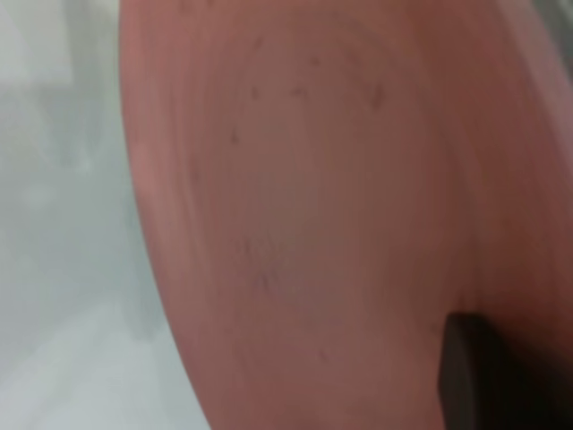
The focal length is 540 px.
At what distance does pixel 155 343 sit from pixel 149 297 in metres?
0.033

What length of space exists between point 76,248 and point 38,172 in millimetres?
49

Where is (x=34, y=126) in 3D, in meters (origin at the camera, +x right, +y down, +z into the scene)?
(-0.137, -0.052, 0.305)

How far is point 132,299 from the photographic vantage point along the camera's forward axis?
351 mm

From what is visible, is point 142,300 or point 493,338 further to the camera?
point 142,300

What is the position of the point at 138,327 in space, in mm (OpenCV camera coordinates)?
(-93, 70, 356)

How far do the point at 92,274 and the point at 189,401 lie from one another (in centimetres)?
11.8

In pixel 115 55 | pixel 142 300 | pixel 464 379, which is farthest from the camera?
pixel 142 300

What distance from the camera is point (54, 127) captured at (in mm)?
310

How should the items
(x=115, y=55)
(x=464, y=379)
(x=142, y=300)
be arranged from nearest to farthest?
1. (x=464, y=379)
2. (x=115, y=55)
3. (x=142, y=300)

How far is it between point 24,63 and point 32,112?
26 millimetres

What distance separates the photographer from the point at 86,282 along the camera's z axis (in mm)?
334

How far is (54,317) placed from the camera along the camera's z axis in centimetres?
32.7

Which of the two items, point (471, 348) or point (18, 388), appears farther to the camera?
point (18, 388)

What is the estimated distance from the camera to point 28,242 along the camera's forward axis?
313 millimetres

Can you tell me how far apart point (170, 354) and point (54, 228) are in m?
0.116

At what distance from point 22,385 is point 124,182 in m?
0.134

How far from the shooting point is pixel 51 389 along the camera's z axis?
0.334 m

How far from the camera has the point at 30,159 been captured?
0.307 meters

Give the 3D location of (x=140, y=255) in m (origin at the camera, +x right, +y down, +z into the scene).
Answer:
(-0.090, 0.023, 0.348)

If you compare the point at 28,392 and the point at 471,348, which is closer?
the point at 471,348

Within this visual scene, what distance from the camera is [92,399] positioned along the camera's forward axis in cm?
34.8

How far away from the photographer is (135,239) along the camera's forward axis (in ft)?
1.131
